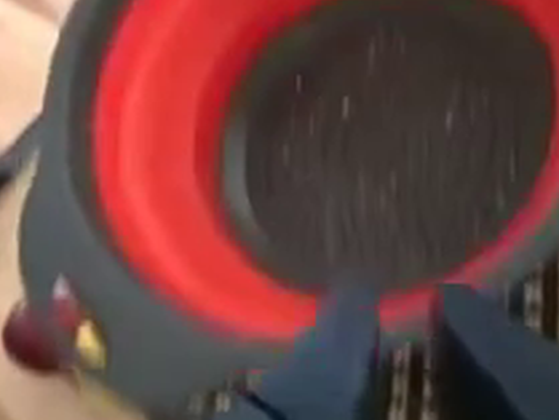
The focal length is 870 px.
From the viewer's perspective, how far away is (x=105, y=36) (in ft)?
1.055

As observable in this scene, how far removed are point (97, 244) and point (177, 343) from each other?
4.5 centimetres

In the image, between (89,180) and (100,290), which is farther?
(89,180)

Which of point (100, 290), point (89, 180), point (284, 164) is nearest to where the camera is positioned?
point (100, 290)

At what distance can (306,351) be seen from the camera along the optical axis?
0.085 meters

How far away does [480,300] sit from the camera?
0.099 meters

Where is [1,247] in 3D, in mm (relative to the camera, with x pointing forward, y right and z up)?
(587, -183, -24)

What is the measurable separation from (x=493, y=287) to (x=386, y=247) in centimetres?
10.4

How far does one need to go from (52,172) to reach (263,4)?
113 millimetres

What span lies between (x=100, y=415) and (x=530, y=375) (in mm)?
466

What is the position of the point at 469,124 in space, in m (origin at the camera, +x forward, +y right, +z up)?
(0.326, 0.073, 0.033)

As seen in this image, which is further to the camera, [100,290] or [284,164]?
[284,164]

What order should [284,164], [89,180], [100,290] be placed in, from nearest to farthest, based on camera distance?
[100,290] < [89,180] < [284,164]

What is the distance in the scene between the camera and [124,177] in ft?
1.019

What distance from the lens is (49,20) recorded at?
25.40 inches

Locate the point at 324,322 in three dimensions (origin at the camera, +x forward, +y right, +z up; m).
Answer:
(0.093, 0.005, -0.012)

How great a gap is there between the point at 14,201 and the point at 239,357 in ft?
1.301

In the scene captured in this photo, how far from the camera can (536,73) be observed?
0.316 metres

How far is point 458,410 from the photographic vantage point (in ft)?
0.293

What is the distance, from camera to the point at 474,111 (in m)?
0.327

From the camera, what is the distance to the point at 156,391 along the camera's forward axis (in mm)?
252

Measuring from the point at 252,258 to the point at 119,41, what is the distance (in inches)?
3.75
